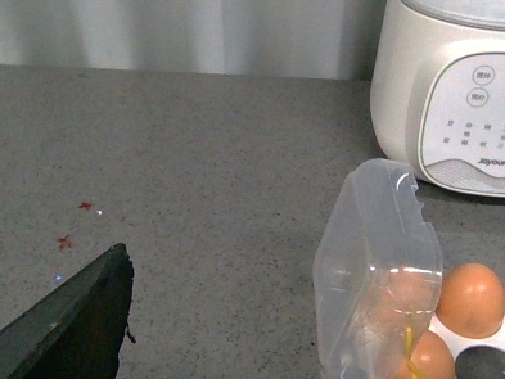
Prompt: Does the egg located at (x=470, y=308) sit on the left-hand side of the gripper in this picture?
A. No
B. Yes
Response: A

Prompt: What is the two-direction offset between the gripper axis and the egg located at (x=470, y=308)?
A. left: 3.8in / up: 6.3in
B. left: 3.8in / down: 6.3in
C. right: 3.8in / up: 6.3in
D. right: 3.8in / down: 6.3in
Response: D

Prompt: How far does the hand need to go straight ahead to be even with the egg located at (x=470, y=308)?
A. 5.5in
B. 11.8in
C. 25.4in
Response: A

